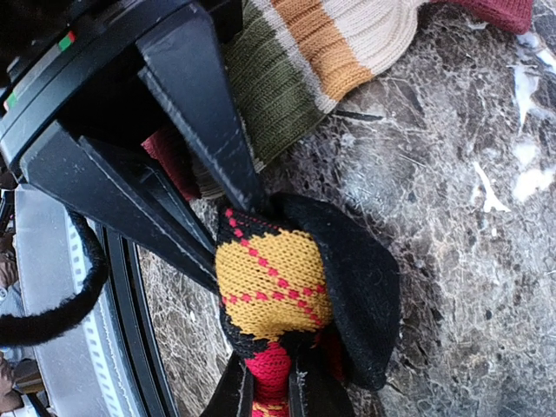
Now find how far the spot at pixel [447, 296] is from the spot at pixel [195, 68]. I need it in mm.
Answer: ~98mm
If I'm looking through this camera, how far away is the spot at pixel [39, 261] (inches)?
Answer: It's 12.5in away.
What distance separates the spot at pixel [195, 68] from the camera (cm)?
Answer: It's 6.6cm away.
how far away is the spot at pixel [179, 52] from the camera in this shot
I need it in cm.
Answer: Somewhere near 6.3cm.
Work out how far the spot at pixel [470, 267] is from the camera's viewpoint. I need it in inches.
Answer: Around 3.0in.
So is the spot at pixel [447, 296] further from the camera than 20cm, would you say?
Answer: no
